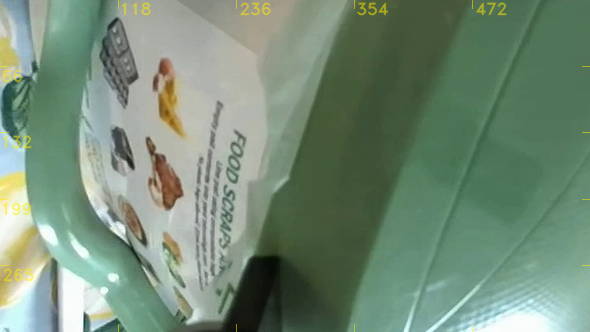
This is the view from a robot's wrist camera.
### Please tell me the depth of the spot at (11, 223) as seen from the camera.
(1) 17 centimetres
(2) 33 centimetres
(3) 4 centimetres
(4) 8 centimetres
(2)

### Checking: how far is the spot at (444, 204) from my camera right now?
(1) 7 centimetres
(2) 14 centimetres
(2)

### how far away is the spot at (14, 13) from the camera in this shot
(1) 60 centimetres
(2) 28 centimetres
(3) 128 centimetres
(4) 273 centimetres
(2)

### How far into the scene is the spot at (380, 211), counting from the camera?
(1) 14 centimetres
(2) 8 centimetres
(1)

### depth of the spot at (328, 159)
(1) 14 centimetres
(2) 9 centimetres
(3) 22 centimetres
(1)

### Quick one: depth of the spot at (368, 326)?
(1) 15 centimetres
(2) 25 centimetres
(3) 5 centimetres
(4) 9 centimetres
(1)

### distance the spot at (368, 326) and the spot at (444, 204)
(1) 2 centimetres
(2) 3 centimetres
(2)

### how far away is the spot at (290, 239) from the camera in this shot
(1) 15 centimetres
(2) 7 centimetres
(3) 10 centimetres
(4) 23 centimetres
(1)

